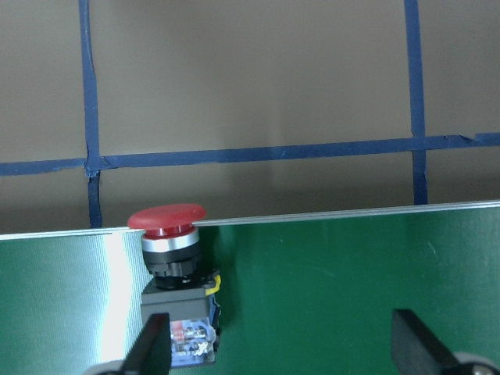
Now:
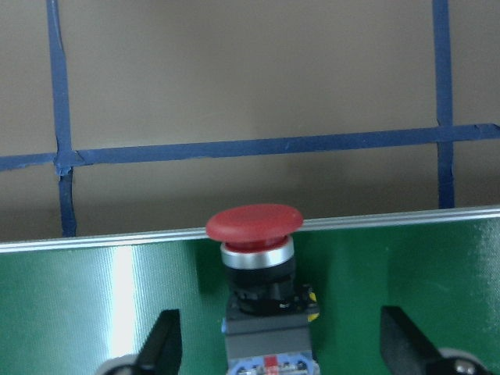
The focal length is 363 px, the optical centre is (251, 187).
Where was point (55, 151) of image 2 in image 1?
[85, 156]
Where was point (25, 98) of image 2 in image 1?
[61, 112]
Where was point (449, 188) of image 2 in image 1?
[423, 190]
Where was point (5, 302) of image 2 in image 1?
[50, 279]
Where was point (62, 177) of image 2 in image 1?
[90, 179]
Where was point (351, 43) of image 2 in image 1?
[337, 66]
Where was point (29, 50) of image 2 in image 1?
[65, 71]
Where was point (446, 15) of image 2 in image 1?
[418, 43]
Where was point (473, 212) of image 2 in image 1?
[433, 207]
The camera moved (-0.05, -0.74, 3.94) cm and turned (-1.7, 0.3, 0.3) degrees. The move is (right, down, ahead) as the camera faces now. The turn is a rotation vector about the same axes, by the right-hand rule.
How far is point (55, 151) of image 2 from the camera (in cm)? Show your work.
In image 1: (85, 156)
Lens distortion: small
Corrected for the turn = (85, 156) rotated by (1.7, -0.3, -0.3) degrees = (82, 146)
Shift in x = 82 - 55 = 27 px
Pixels from centre = 82 - 251 = -169 px
Depth = (focal length * move right - pixels from centre * move ahead) / shift = (363 * (-0.05) - (-169) * 3.94) / 27 = (-18.15 - (-665.86)) / 27 = 647.71 / 27 = 24.0 cm
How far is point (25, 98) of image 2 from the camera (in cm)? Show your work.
In image 1: (61, 112)
Lens distortion: small
Corrected for the turn = (61, 112) rotated by (1.7, -0.3, -0.3) degrees = (57, 101)
Shift in x = 57 - 25 = 32 px
Pixels from centre = 57 - 251 = -194 px
Depth = (focal length * move right - pixels from centre * move ahead) / shift = (363 * (-0.05) - (-194) * 3.94) / 32 = (-18.15 - (-764.36)) / 32 = 746.21 / 32 = 23.3 cm
